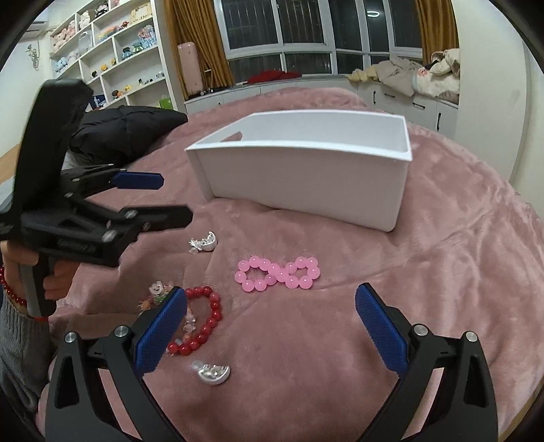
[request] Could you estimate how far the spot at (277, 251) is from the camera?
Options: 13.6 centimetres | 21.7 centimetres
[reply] 21.7 centimetres
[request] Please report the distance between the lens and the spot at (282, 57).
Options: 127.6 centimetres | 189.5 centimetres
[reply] 189.5 centimetres
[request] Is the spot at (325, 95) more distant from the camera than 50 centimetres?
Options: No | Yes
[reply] Yes
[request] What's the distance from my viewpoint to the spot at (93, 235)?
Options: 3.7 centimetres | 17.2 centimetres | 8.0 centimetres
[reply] 8.0 centimetres
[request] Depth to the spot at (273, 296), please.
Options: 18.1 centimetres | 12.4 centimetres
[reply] 18.1 centimetres
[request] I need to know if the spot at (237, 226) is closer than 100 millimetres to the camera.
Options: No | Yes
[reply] No
